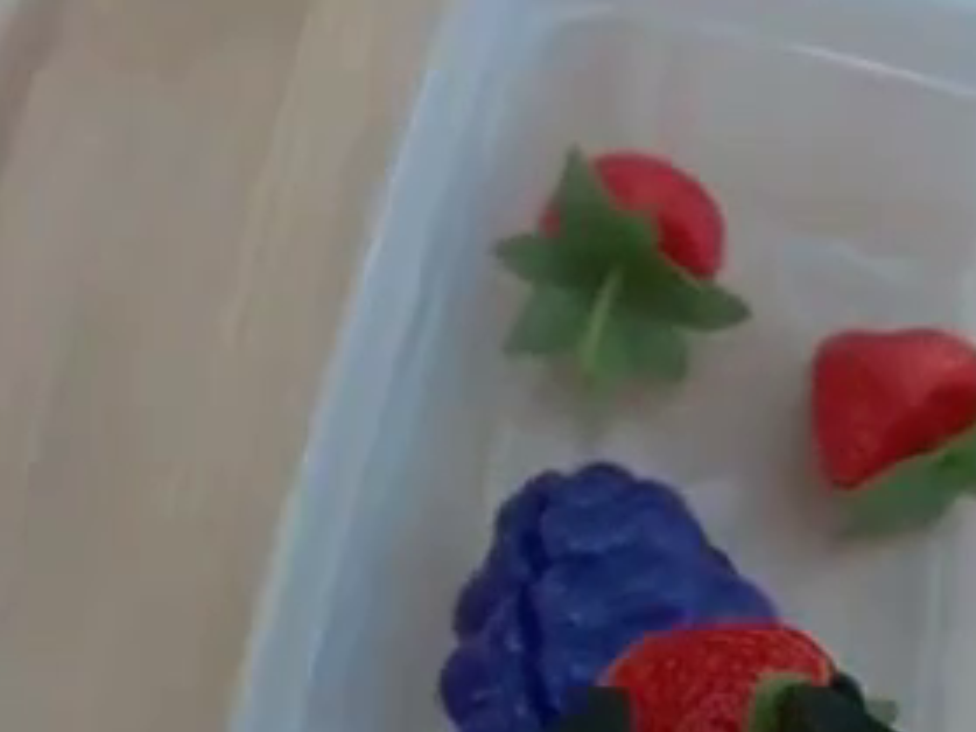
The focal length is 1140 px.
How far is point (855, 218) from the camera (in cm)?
22.8
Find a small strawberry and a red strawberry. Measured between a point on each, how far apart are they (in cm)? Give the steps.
Small strawberry: at (918, 415), depth ≈ 18.4 cm
Red strawberry: at (708, 674), depth ≈ 10.6 cm
Difference across the image ≈ 5.4 cm
Depth difference = 18.4 - 10.6 = 7.8 cm
Straight-line distance = √(difference across the image² + depth difference²) = √(5.4² + 7.8²) = 9.5 cm
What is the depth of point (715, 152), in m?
0.23
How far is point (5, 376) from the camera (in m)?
0.20
